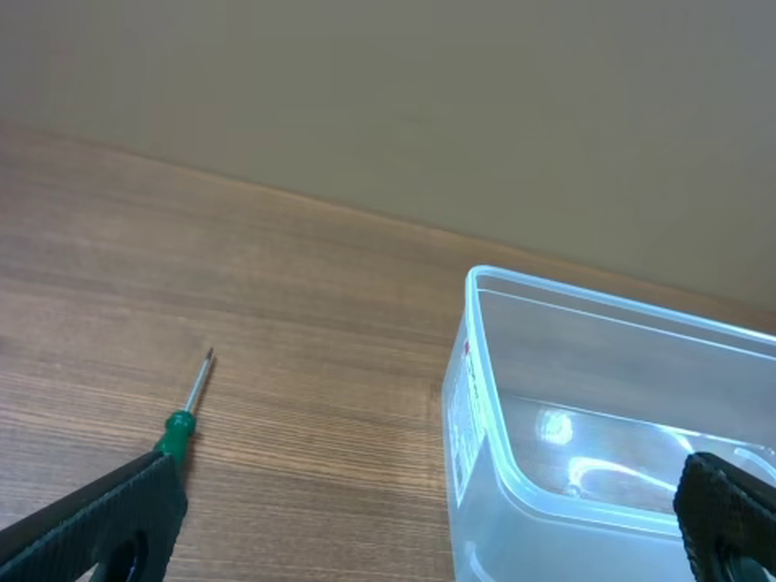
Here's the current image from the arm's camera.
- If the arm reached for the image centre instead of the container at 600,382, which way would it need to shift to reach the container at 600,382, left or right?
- Right
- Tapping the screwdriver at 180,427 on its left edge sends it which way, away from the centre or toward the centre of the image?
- Toward the centre
